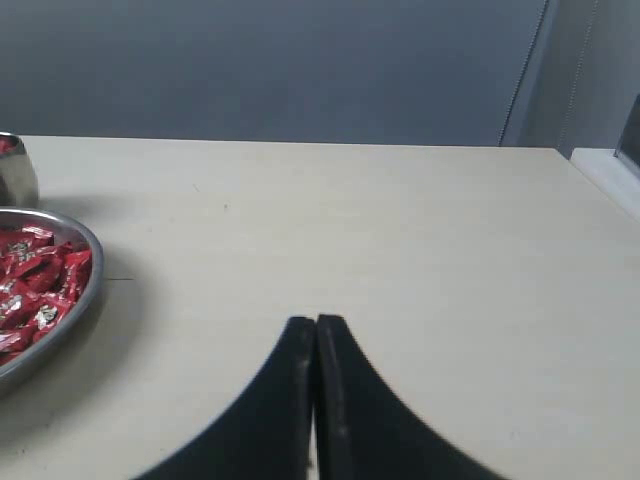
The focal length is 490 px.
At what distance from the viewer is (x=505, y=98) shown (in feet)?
3.02

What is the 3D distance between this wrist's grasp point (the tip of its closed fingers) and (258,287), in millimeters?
307

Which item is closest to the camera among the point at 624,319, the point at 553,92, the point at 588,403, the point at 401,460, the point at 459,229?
the point at 401,460

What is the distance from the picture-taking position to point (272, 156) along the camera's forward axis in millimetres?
643

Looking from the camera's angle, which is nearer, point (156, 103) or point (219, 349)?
point (219, 349)

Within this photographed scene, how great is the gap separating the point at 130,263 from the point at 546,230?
0.41 m

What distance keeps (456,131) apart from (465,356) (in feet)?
2.15

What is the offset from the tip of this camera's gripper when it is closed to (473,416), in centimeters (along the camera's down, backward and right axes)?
(9.7, -20.3, 10.1)

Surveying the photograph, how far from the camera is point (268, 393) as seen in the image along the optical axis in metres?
0.08

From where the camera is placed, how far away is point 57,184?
55.8cm

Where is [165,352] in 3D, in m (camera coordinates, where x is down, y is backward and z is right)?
(0.097, -0.358, -0.111)

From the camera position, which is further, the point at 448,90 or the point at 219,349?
the point at 448,90

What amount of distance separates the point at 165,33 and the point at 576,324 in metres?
0.72

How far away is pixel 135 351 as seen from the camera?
35.7 centimetres

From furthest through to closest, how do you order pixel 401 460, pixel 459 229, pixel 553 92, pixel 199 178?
pixel 553 92
pixel 199 178
pixel 459 229
pixel 401 460

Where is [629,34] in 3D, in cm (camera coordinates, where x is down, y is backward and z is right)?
(-27.0, -73.1, 45.8)

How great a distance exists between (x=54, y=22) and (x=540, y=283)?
0.80 meters

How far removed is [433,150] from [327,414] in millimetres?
626

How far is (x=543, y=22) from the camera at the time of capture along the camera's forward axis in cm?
85.7

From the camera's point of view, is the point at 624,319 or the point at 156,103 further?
the point at 156,103

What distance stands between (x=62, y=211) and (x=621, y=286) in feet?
1.78

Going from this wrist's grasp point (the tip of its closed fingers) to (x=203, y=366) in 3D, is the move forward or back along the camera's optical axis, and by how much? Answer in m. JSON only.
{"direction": "forward", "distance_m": 0.228}

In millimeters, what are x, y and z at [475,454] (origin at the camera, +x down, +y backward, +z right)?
(143, -301, 95)

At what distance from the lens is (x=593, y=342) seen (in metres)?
0.38

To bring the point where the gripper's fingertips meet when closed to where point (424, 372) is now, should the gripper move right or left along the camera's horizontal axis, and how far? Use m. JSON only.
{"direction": "right", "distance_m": 0.076}

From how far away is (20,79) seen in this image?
825mm

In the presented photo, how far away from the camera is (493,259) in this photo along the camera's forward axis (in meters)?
0.47
